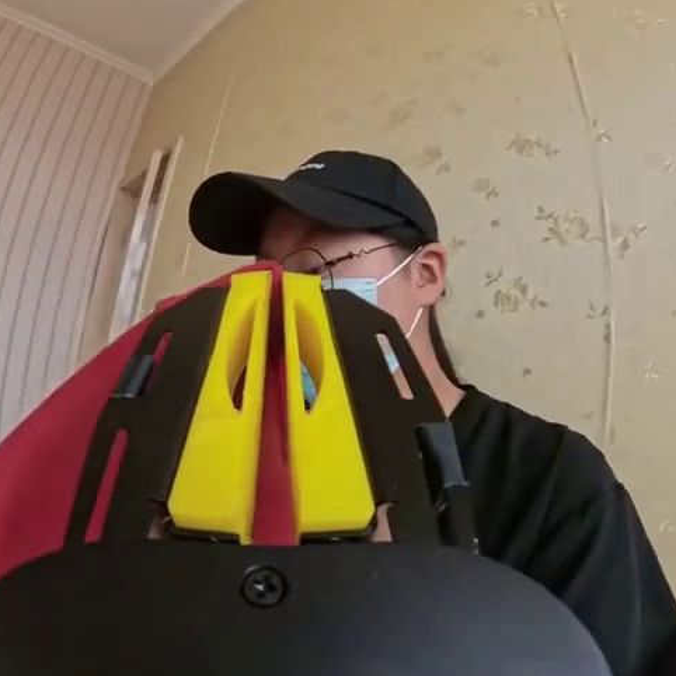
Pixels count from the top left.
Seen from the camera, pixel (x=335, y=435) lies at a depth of 0.08 metres.
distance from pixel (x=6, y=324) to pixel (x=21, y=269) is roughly 0.36 metres
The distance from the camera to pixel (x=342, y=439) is 0.08 metres.
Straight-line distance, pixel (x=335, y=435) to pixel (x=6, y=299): 2.68 metres.
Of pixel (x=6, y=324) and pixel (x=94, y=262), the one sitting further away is pixel (x=94, y=262).
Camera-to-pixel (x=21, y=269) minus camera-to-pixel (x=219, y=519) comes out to 1.85 metres.
